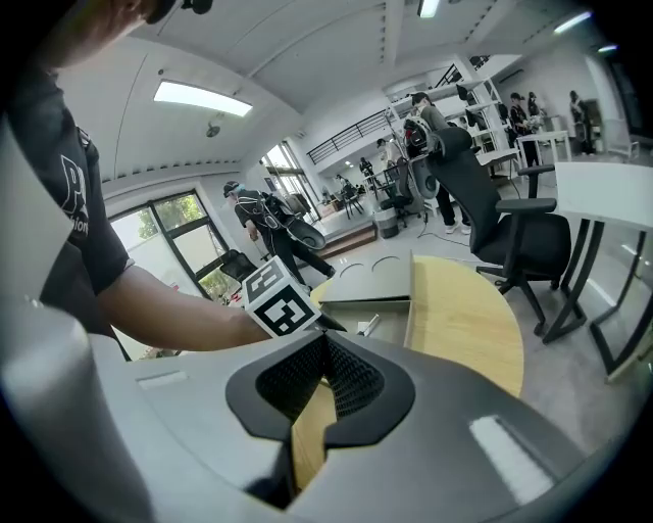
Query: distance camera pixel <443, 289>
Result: About 0.29 m.
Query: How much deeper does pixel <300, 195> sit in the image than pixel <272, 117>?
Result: About 2.79 m.
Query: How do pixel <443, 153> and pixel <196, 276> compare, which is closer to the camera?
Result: Pixel <443, 153>.
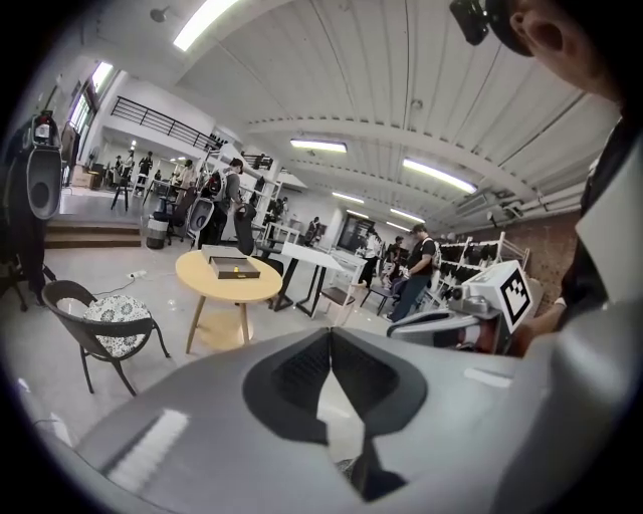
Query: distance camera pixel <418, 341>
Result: About 0.14 m.
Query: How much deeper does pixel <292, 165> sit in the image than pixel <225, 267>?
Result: About 3.68 m.
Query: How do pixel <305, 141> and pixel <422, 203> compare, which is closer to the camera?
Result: Pixel <305, 141>.
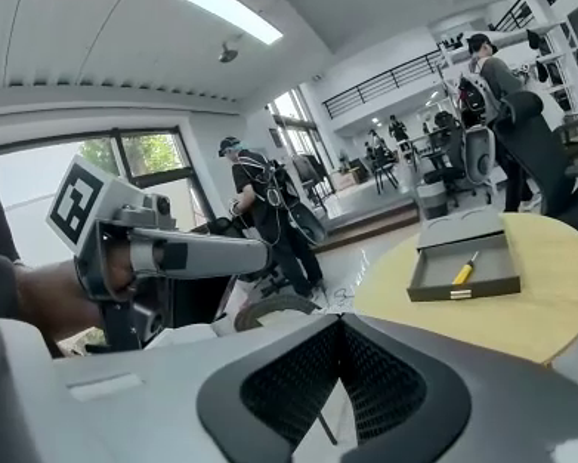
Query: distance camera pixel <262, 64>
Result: About 2.74 m.
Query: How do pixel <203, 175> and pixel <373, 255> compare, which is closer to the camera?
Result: Pixel <373, 255>.
